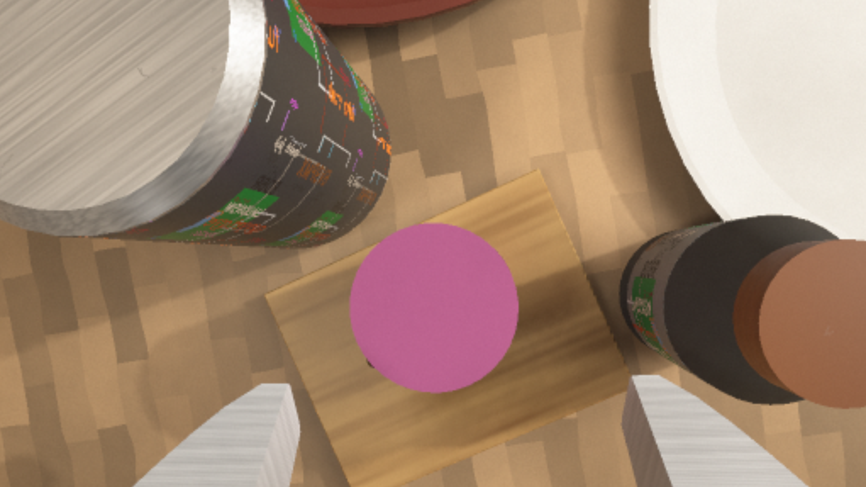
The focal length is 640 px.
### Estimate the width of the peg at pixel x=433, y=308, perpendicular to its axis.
3.9 cm

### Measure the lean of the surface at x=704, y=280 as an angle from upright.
23°

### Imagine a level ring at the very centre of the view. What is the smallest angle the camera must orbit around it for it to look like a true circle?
7°

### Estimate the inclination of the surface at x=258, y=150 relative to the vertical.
0°

